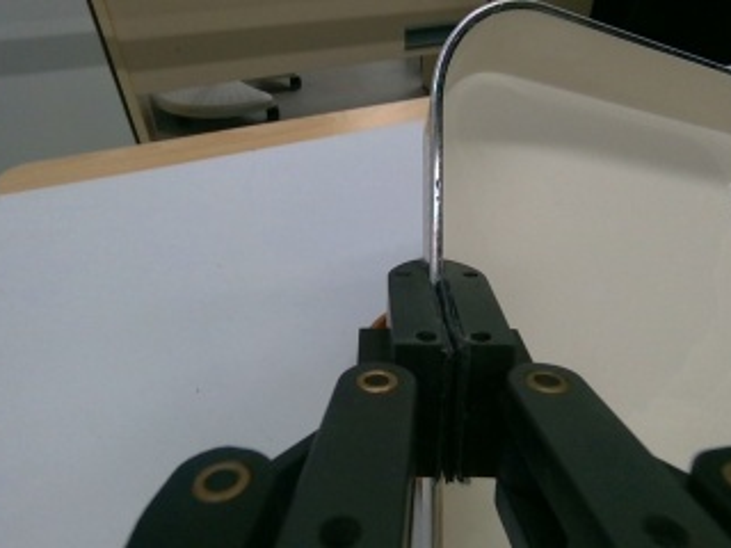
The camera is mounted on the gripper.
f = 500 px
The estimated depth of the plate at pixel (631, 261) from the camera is 18 centimetres.
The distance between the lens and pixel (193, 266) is 30 centimetres.
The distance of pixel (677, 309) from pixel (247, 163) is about 31 centimetres.
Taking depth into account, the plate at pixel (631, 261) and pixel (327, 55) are 136 centimetres apart.
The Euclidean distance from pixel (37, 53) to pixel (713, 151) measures 134 centimetres.
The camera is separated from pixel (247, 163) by 39 centimetres.
